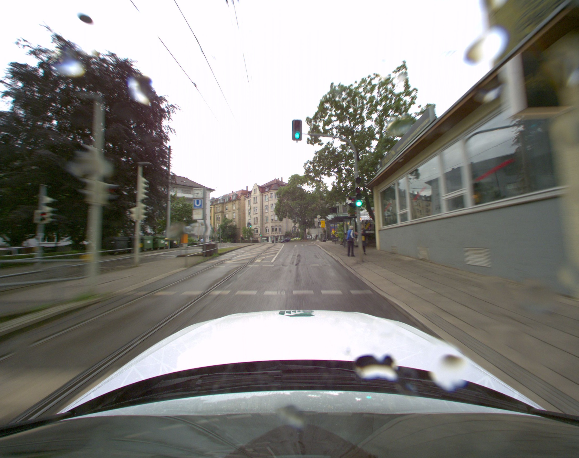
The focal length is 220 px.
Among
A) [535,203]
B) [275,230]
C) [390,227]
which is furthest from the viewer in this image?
[275,230]

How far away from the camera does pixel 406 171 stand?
9849 millimetres

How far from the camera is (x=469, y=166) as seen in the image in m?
6.35

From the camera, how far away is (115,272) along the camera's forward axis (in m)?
9.95

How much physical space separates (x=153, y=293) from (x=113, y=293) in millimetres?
1300

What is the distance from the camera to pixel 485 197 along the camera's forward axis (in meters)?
6.16

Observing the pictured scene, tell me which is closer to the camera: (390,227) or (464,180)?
(464,180)

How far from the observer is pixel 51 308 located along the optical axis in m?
5.18

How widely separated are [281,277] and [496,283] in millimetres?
5846

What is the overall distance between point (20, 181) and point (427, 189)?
2366cm

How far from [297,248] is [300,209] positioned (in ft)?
93.7

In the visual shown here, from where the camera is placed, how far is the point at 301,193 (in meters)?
48.8

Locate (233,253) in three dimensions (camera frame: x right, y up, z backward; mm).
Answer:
(-4460, -1889, -16124)

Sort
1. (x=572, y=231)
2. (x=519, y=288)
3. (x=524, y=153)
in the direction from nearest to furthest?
(x=572, y=231) < (x=519, y=288) < (x=524, y=153)

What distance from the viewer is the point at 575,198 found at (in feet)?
12.3

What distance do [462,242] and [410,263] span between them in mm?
2163

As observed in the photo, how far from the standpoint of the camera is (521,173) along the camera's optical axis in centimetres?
514

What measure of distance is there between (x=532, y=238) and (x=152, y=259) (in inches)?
712

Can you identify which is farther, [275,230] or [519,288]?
[275,230]

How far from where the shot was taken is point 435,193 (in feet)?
27.5

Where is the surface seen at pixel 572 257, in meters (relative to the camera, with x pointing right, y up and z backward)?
(4.90, -0.51, -3.81)

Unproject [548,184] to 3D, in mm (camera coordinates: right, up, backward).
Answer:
(5252, 881, -4462)

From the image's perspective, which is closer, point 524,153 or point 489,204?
point 524,153
